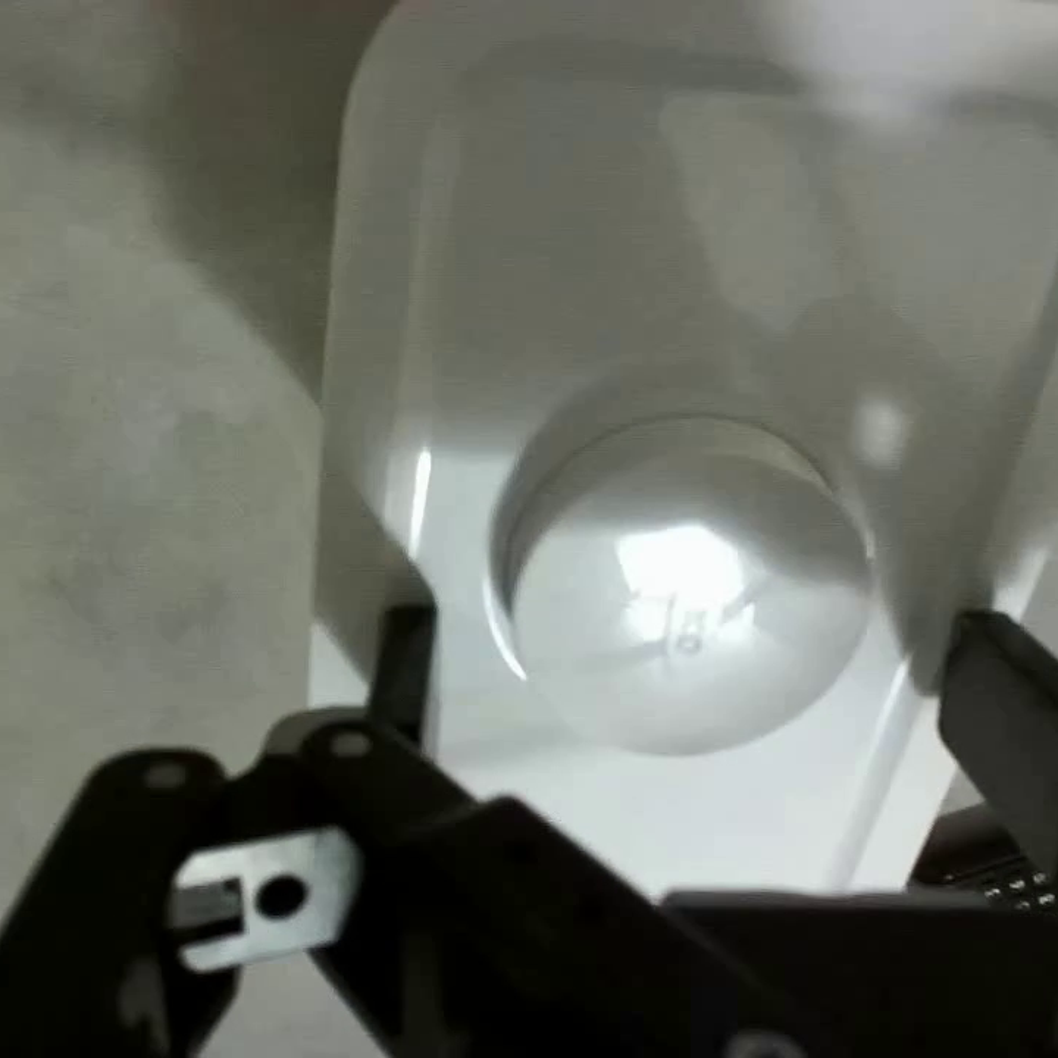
Looking at the round knob, how wide is it?
Options: 32 millimeters | 20 millimeters | 51 millimeters | 81 millimeters
=> 51 millimeters
i need the depth for the round knob
Options: 241 millimeters | 152 millimeters
=> 152 millimeters
